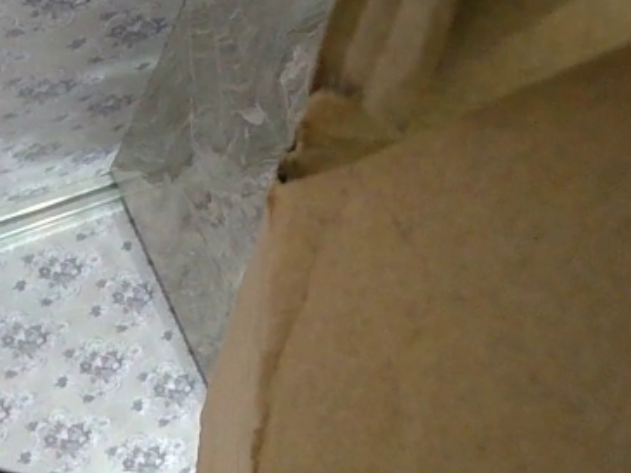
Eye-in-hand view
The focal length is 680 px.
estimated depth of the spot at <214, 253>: 60.1 cm
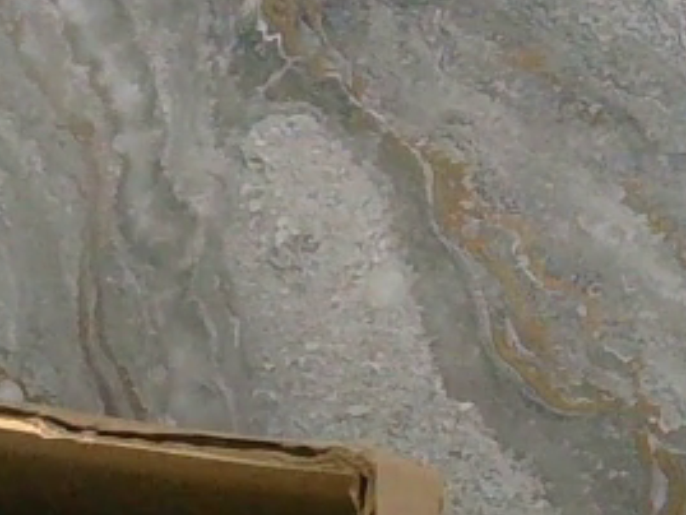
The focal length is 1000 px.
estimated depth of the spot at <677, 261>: 25.6 cm
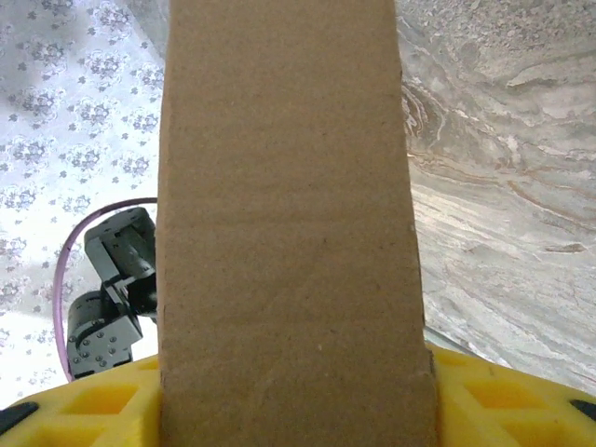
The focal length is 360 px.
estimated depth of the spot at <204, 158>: 7.2 cm
